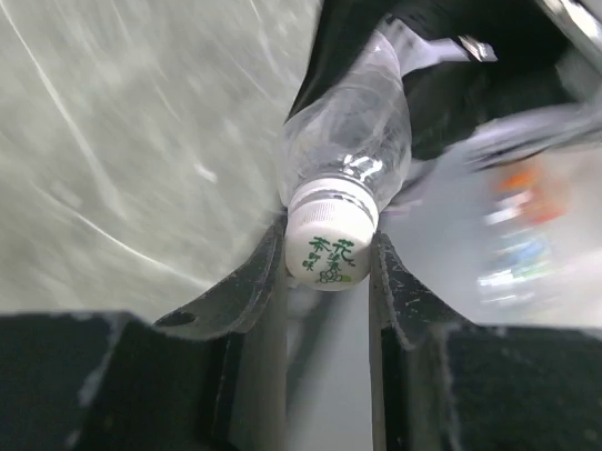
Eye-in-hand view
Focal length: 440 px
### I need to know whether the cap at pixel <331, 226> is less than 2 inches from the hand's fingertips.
Yes.

